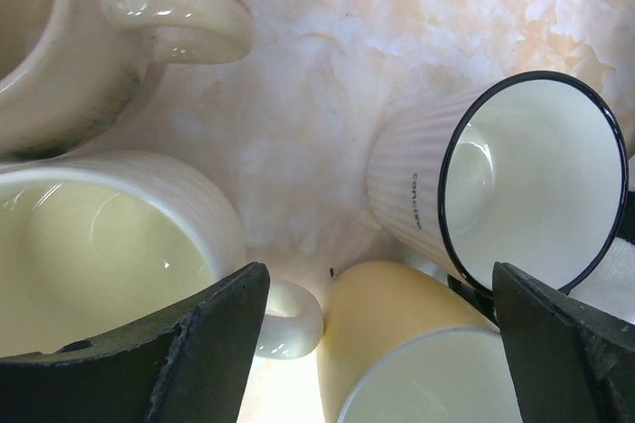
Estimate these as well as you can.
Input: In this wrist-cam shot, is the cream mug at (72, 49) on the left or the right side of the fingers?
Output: Left for the cream mug at (72, 49).
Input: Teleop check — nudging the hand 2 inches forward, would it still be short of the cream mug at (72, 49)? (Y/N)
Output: N
